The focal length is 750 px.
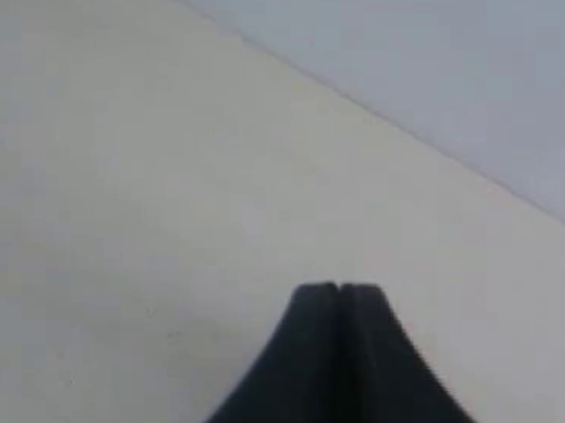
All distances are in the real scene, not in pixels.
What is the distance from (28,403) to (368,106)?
44.8 cm

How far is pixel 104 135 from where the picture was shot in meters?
0.555

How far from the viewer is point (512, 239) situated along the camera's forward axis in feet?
2.309

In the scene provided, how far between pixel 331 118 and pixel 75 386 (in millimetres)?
369

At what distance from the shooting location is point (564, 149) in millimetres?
716

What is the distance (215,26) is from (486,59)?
0.856 feet

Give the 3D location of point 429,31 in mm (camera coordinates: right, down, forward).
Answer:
(135, -165, 675)

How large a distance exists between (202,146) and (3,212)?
16.8 cm

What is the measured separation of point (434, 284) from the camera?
0.607 meters

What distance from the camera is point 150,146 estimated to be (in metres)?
0.569

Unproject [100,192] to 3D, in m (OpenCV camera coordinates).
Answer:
(-0.122, -0.014, 0.518)

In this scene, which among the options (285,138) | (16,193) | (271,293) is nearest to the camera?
(16,193)

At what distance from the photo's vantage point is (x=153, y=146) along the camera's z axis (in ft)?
1.871

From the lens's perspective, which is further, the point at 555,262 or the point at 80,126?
the point at 555,262

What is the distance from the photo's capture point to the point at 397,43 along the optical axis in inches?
27.20

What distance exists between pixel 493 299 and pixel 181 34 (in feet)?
1.191

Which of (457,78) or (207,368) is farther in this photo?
(457,78)

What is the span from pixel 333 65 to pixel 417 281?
23.9 centimetres

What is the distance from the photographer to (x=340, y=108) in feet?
2.378

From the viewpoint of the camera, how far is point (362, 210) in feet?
2.067

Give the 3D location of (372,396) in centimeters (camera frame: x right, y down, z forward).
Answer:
(1.0, 2.0, 8.5)

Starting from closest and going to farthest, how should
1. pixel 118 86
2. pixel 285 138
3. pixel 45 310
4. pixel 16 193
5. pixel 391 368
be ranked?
pixel 391 368
pixel 45 310
pixel 16 193
pixel 118 86
pixel 285 138

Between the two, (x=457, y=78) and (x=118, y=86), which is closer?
(x=118, y=86)
